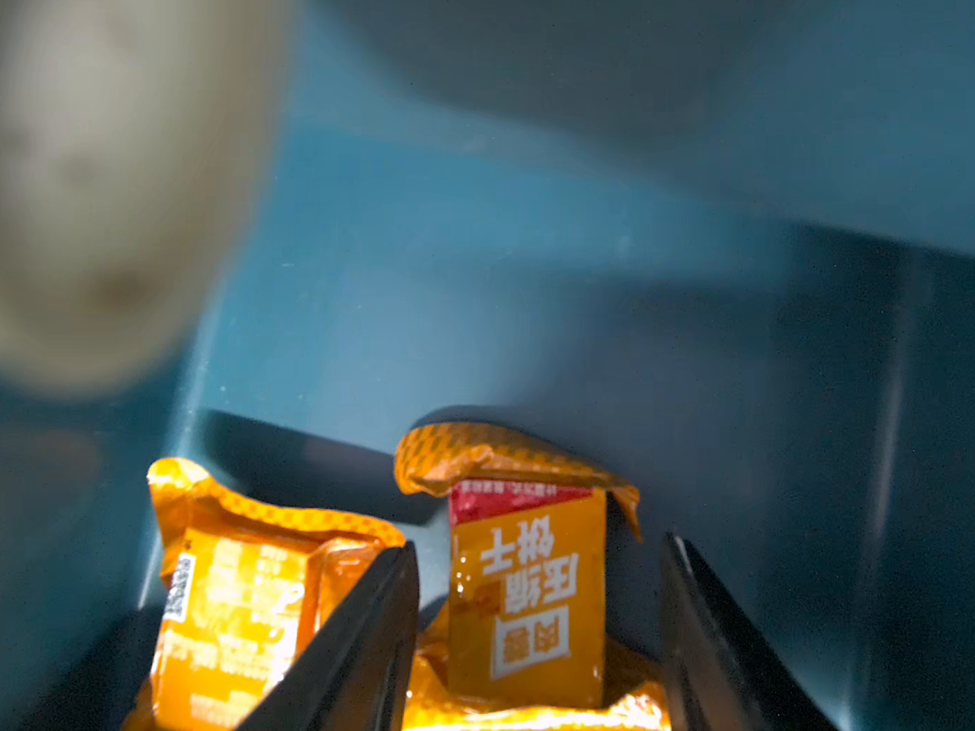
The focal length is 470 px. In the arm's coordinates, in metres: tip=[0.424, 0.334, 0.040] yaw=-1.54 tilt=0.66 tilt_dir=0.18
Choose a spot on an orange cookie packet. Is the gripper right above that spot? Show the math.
Orange cookie packet: pixel (526, 601)
Where the gripper would land: (534, 582)
Error right in the picture ≈ -0.002 m
Error up in the picture ≈ -0.004 m
Picture right, in the arm's axes = (cos(yaw), sin(yaw)) = (cos(-1.54), sin(-1.54)) = (0.031, -1.000)
Picture up, in the arm's axes = (-sin(yaw), cos(yaw)) = (1.000, 0.031)
Move = error right × picture right + error up × picture up = -0.002 × (0.031, -1.000) + (-0.004) × (1.000, 0.031) = (-0.004, 0.002) m
New position = tip + move = (0.424, 0.334) + (-0.004, 0.002) = (0.420, 0.336) m
Distance to move = √((-0.004)² + 0.002²) = 0.004 m
Lined up (within 0.02 m)? 0.004 < 0.02, so yes
